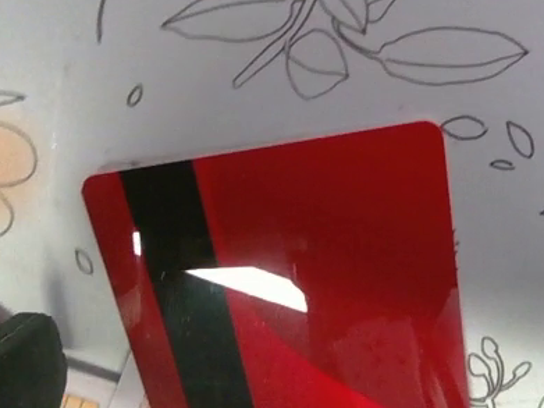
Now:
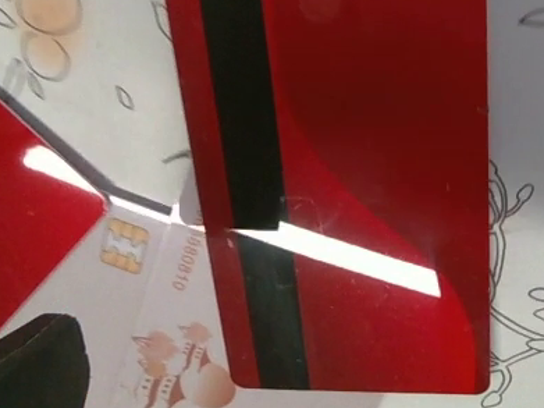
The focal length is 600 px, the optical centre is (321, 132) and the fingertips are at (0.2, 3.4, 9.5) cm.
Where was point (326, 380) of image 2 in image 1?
out of view
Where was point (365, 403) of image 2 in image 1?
out of view
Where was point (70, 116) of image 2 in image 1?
[11, 278]
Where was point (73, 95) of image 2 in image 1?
[17, 255]
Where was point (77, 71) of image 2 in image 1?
[24, 229]
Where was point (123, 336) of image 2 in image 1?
out of view
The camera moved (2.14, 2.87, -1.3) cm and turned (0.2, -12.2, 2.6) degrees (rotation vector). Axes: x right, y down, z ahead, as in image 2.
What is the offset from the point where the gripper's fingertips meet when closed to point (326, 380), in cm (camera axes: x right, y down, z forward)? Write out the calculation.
In image 1: out of view, so can't triangulate
Depth ≈ 12.7 cm
Right of the camera = (x - centre x) * depth / focal length = (326 - 321) * 12.7 / 600 = 0.1 cm
Down from the camera = (y - centre y) * depth / focal length = (380 - 132) * 12.7 / 600 = 5.2 cm
Offset = (right, down, depth) - fingertips = (0.1, 5.2, 12.7) - (0.2, 3.4, 9.5) = (-0.1, 1.8, 3.2) cm
If I closed now, would that point be between the fingertips? no
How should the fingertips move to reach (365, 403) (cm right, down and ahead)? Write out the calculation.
In image 1: out of view, so can't triangulate
Depth ≈ 12.8 cm
Right of the camera = (x - centre x) * depth / focal length = (365 - 321) * 12.8 / 600 = 0.9 cm
Down from the camera = (y - centre y) * depth / focal length = (403 - 132) * 12.8 / 600 = 5.8 cm
Offset = (right, down, depth) - fingertips = (0.9, 5.8, 12.8) - (0.2, 3.4, 9.5) = (0.7, 2.4, 3.3) cm
If I closed now, would that point be between the fingertips? no
